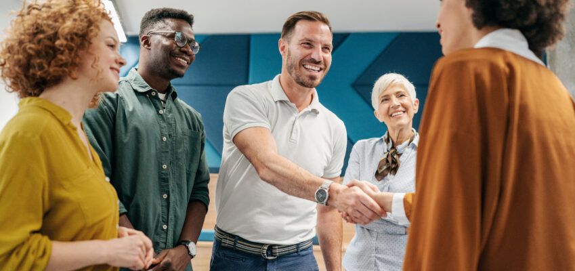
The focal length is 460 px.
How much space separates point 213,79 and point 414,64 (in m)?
1.88

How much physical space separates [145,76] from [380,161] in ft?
3.83

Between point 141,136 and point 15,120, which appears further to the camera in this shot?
point 141,136

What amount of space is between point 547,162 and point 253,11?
3.39 metres

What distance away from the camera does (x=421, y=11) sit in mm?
3883

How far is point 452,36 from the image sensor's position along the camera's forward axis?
1.00 meters

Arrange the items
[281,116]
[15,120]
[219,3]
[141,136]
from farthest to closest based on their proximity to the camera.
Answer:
1. [219,3]
2. [281,116]
3. [141,136]
4. [15,120]

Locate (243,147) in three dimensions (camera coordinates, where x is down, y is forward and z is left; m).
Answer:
(0.05, 1.85, 0.18)

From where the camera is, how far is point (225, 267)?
6.02ft

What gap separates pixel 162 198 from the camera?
1649 millimetres

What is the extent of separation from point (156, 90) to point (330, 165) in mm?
864

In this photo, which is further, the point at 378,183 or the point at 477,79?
the point at 378,183

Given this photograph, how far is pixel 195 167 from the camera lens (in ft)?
5.93

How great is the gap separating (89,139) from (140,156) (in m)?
0.18

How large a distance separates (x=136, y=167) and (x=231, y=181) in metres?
0.44

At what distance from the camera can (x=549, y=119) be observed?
33.0 inches

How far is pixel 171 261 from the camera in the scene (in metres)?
1.60

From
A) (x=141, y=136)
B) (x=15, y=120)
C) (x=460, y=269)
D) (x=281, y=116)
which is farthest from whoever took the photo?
(x=281, y=116)

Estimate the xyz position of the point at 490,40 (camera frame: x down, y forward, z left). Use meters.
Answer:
(-0.19, 0.90, -0.40)

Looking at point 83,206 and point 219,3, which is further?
point 219,3

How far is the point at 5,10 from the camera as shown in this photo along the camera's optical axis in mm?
2701

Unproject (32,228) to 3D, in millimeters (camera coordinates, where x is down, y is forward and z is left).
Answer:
(197, 968, 538)

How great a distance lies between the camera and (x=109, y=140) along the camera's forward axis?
157 cm
